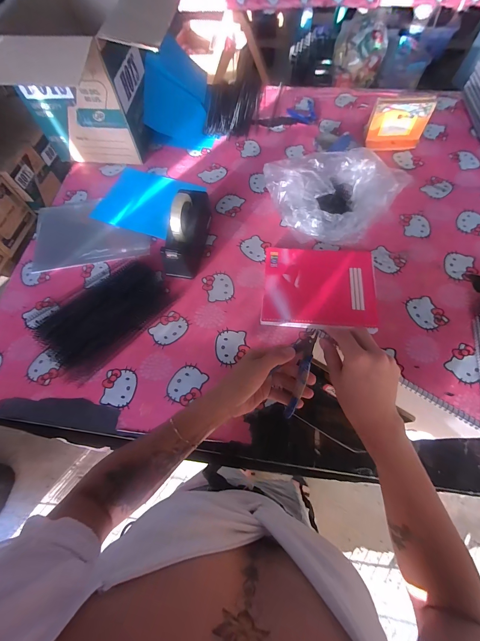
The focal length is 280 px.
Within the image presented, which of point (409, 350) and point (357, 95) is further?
point (357, 95)

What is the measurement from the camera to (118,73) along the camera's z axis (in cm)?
75.2

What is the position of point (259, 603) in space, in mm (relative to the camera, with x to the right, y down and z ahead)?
(15, 219, 210)

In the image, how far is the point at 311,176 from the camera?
734 mm

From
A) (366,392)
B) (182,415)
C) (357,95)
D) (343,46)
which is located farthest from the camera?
(343,46)

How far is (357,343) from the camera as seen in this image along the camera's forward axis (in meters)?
0.35

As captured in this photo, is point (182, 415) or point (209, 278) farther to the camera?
point (209, 278)

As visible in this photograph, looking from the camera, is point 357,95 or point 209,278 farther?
point 357,95

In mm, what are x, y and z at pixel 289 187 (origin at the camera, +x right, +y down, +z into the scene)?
(124, -329, 717)

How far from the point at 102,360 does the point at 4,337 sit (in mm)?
255

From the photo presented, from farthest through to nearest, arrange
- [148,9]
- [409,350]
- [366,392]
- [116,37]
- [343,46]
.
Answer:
[343,46]
[148,9]
[116,37]
[409,350]
[366,392]

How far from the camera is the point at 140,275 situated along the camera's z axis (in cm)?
69.6

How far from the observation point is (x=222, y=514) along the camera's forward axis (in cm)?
27.3

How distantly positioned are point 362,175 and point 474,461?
0.68 m

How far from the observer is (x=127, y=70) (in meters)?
0.79

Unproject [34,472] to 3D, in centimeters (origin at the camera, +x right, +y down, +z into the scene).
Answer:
(-100.7, 74.6, 135.4)

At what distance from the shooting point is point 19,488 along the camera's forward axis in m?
1.31

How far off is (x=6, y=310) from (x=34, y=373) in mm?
201

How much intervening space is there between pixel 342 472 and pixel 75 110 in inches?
44.06

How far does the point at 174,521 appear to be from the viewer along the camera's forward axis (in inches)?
10.12

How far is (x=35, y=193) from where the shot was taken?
1.94 metres

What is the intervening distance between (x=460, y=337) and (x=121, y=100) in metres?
1.03

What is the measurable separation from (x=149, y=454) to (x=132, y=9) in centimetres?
104.0
